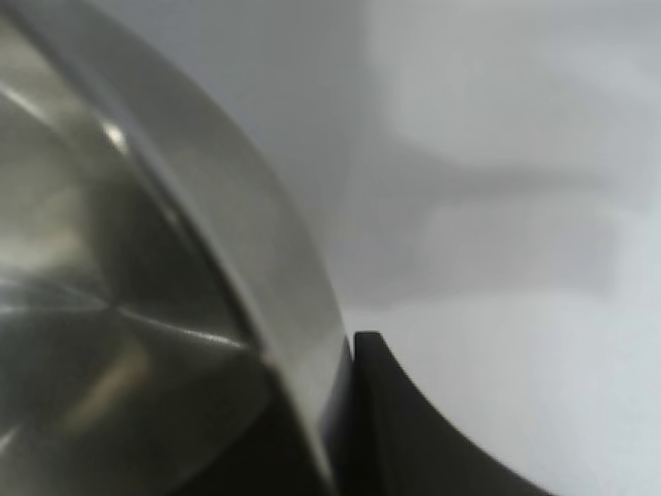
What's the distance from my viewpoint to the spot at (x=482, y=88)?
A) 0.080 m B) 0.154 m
B
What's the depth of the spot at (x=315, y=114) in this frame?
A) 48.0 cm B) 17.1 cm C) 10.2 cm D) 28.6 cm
B
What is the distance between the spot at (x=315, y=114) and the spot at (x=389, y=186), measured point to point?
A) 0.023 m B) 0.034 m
B
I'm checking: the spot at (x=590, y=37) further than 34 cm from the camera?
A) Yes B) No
B
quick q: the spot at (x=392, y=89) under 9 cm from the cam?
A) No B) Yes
A
